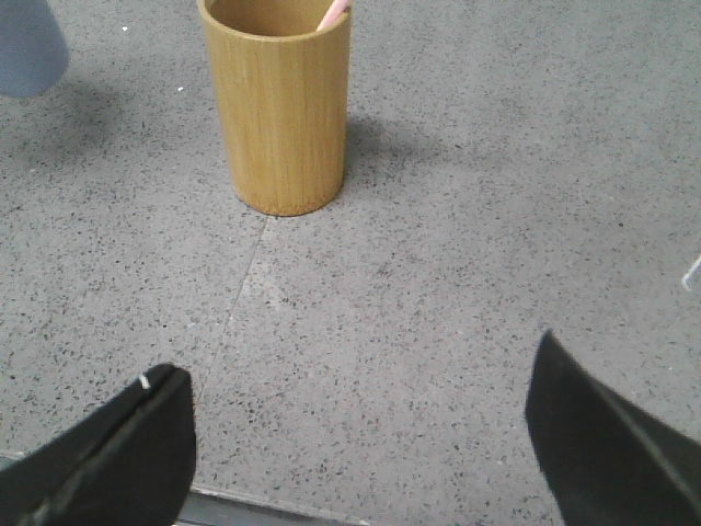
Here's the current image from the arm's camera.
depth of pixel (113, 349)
Pixel (113, 349) sits about 0.305 metres away.
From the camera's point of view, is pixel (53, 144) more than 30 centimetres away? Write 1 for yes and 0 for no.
1
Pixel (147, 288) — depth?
About 0.330 metres.
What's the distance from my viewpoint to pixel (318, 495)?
0.260 metres or so.
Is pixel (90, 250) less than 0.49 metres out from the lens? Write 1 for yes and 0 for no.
1
